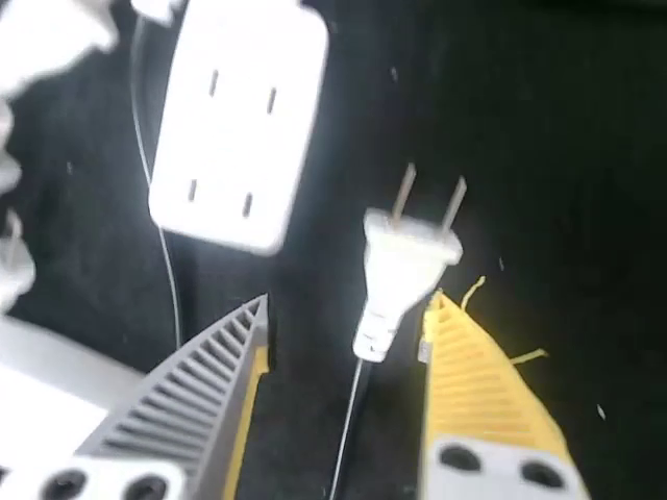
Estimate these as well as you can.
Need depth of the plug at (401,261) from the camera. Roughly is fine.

~5 in

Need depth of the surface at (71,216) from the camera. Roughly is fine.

~5 in

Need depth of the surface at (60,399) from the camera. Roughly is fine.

~5 in

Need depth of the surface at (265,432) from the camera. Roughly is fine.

~6 in

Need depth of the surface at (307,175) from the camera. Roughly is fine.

~5 in

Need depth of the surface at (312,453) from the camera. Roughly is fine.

~6 in

